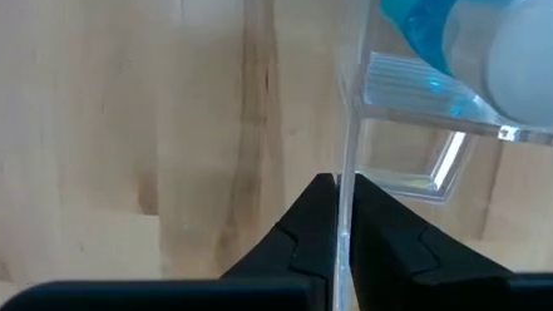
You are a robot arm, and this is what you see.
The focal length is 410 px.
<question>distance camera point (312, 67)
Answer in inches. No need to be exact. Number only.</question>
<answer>6</answer>
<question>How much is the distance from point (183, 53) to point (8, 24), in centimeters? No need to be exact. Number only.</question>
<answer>6</answer>
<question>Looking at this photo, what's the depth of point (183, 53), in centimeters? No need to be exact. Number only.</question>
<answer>15</answer>
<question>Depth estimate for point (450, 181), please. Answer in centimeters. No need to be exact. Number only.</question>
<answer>16</answer>
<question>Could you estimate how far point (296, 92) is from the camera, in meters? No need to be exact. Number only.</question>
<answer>0.15</answer>
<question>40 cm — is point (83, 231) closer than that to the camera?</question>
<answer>Yes</answer>
